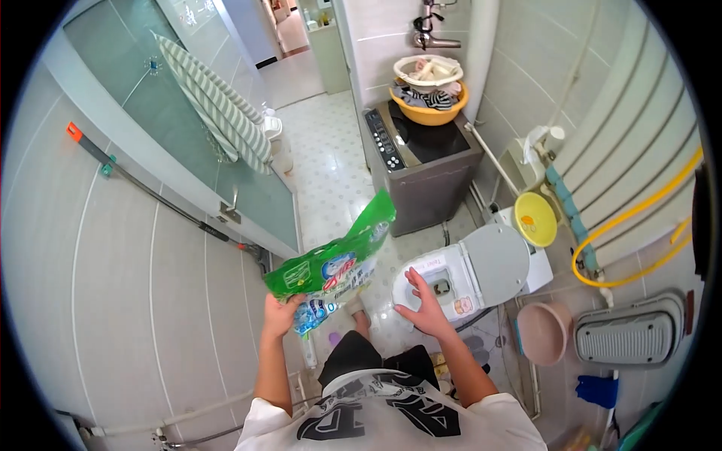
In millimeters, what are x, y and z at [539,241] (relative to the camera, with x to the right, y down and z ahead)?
(799, 90, 768)

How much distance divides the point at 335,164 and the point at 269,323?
174.2 centimetres

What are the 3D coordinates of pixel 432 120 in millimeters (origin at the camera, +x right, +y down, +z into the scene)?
(318, -415, 860)

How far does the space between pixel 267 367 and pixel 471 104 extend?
125.1 centimetres

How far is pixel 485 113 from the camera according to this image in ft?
3.43

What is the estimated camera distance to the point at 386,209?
1.350ft

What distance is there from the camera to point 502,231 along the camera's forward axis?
832 millimetres

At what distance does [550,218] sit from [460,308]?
0.63m

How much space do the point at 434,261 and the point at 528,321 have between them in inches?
25.25

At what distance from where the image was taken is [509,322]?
1.27m

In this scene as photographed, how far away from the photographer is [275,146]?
179.0cm

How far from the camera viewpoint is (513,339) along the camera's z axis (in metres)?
1.20

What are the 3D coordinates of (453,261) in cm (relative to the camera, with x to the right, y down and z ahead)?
(51.3, 21.8, 113.2)

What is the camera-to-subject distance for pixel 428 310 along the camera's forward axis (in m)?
0.45

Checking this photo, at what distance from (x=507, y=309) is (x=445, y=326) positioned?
1308 millimetres

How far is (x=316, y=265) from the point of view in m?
0.38

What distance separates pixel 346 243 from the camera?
1.168 feet

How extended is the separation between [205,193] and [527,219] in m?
1.29
